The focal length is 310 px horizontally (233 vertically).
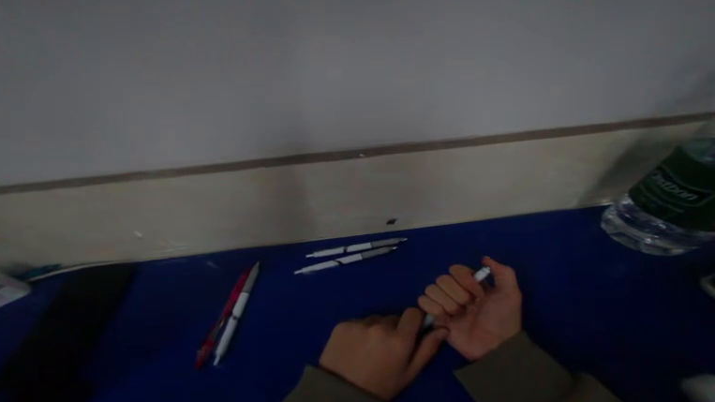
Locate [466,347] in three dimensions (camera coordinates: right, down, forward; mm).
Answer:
(101, 180, 305)

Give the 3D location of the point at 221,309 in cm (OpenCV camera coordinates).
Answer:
(-16.4, 17.0, 37.6)

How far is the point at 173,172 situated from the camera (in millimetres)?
330

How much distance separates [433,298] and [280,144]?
0.264m

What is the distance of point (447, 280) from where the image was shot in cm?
33.5

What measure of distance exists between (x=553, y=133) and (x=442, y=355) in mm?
332

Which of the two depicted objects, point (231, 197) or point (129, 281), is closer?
point (231, 197)

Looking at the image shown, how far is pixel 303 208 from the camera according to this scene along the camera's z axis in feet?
1.318

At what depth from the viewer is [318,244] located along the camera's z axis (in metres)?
0.446

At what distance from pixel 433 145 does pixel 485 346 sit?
26.2 cm

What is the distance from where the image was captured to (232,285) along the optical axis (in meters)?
0.399

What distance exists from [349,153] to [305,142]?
5.1 centimetres

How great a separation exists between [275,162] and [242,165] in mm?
36

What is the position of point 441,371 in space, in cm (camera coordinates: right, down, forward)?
(7.7, 21.0, 30.5)

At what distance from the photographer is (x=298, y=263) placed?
0.424 m

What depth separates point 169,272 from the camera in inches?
16.70

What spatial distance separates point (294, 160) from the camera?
334 mm

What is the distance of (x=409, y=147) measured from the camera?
33.4 centimetres

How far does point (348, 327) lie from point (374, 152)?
0.779 feet
